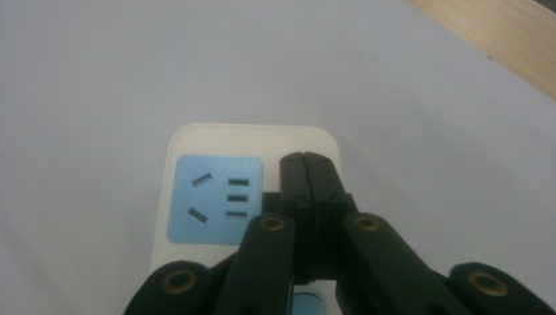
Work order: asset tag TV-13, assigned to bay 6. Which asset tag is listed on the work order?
The asset tag listed is TV-13.

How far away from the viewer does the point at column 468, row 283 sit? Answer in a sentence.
The point at column 468, row 283 has a depth from the camera of 5.4 cm.

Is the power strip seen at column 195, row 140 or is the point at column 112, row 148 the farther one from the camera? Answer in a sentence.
Of the power strip seen at column 195, row 140 and the point at column 112, row 148, the one farther from the camera is the point at column 112, row 148.

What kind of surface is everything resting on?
A plain, light grey surface

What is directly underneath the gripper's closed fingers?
A white power strip

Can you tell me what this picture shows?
A black robot gripper is held over a white power strip with a light blue socket panel, on a plain grey surface with a strip of wood at the top right.

